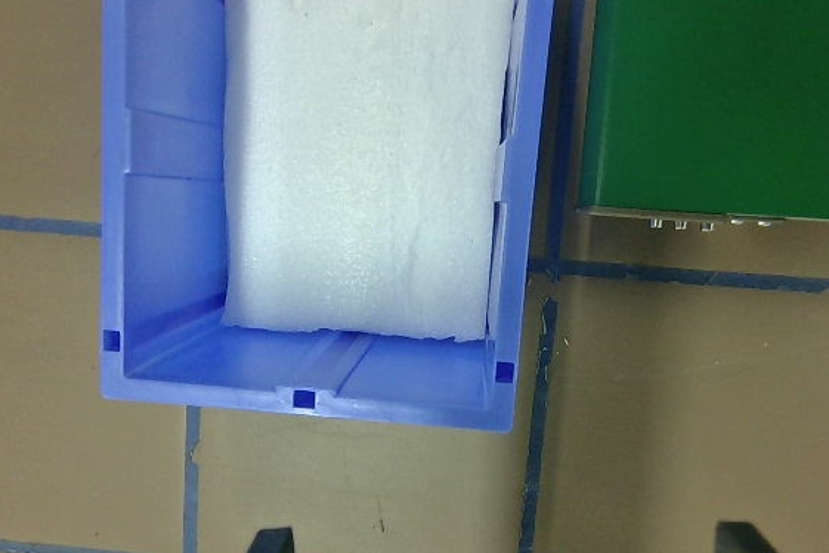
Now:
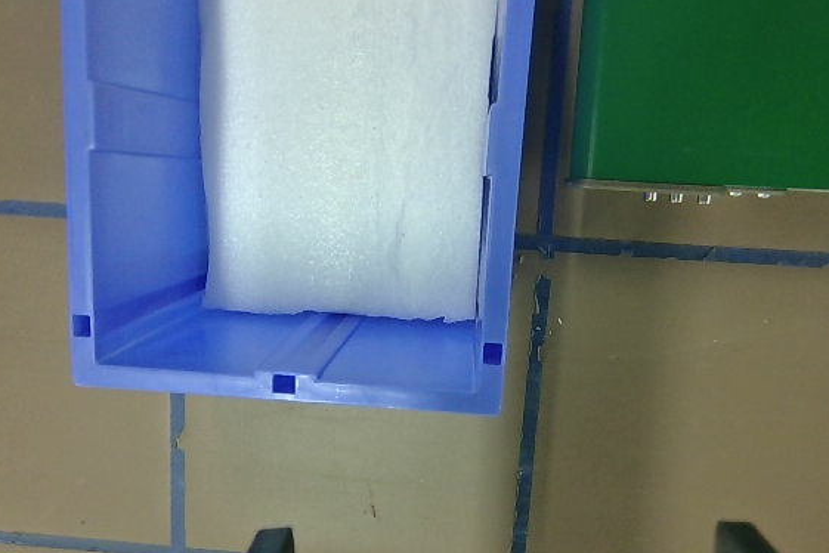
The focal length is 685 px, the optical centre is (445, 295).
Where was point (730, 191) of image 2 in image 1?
[732, 219]
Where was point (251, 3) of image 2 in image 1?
[276, 35]
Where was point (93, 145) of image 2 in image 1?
[129, 169]
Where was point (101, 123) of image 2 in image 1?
[135, 148]
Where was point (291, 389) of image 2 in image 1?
[311, 404]
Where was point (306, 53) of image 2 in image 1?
[327, 83]
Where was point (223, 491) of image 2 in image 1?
[236, 504]
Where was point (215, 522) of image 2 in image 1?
[226, 535]
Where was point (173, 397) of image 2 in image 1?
[190, 410]
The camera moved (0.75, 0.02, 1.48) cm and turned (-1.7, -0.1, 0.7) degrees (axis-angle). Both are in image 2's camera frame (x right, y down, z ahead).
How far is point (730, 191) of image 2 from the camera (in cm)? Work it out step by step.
In image 1: (732, 219)
Lens distortion: small
Corrected for the turn = (732, 219) rotated by (1.7, 0.1, -0.7) degrees = (733, 195)
Parallax in y = 195 - 191 = 4 px, too small to triangulate
Depth by eye ≈ 36.0 cm
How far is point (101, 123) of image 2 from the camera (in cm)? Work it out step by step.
In image 1: (135, 148)
Lens distortion: small
Corrected for the turn = (135, 148) rotated by (1.7, 0.1, -0.7) degrees = (132, 131)
Parallax in x = 132 - 101 = 31 px
Pixels from centre = 132 - 445 = -313 px
Depth = (focal length * move right - pixels from centre * move ahead) / parallax = (685 * 0.75 - (-313) * 1.48) / 31 = (513.75 - (-463.24)) / 31 = 976.99 / 31 = 31.5 cm
